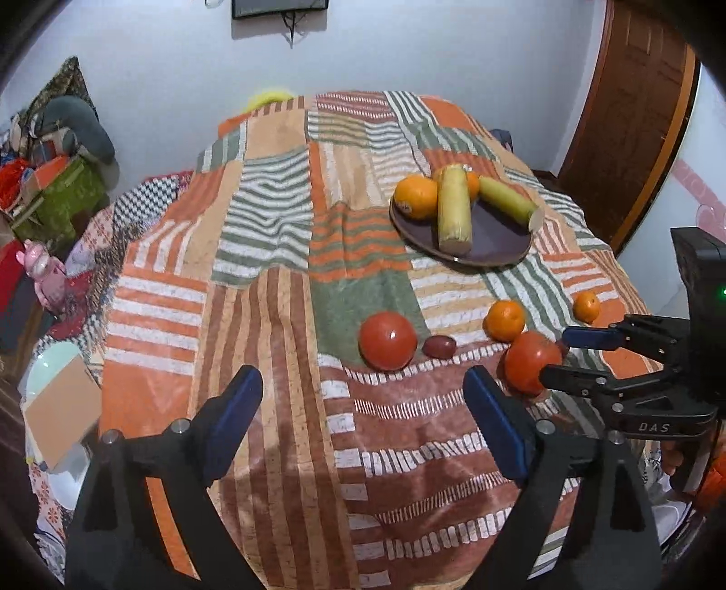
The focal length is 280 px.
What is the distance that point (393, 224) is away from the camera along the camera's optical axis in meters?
0.330

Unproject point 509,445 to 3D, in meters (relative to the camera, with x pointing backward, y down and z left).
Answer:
(-0.067, 0.046, -0.044)

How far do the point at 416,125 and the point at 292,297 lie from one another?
49.1 cm

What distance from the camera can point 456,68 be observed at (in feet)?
3.459

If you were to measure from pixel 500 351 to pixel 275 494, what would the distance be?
0.698 feet

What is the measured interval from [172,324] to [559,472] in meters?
0.284

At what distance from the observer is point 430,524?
0.425 feet

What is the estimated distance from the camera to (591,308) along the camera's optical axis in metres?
0.231

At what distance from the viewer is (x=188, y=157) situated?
3.469 feet

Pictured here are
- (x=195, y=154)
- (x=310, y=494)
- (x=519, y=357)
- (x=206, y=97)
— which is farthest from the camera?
(x=195, y=154)

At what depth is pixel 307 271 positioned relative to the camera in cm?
28.0

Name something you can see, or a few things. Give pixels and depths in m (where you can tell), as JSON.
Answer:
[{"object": "wooden door", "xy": [635, 114]}, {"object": "blanket", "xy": [272, 282], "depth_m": 0.243}, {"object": "smaller tomato", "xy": [387, 341], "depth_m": 0.202}]

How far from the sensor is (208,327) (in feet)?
0.762

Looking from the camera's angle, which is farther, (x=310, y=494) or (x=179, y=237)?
(x=179, y=237)

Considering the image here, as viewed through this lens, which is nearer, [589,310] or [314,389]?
[314,389]

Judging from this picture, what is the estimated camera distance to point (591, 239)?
1.165 ft

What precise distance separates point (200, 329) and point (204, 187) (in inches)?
10.66

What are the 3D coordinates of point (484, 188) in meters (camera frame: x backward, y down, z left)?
(-0.349, -0.147, -0.169)
